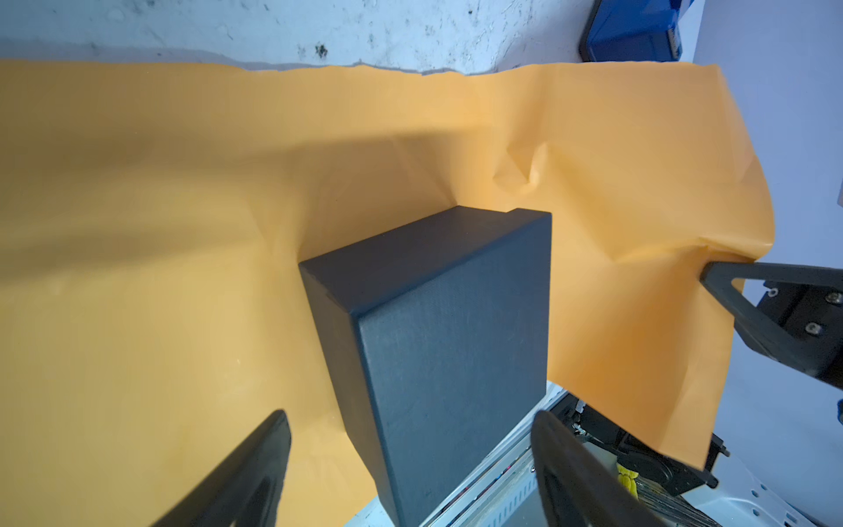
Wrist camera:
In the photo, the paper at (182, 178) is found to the left of the gripper.
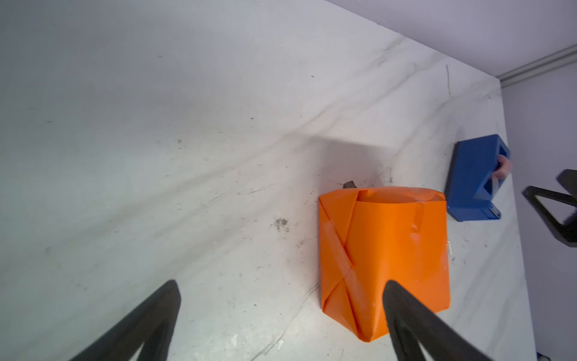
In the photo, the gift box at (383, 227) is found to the right of the gripper.
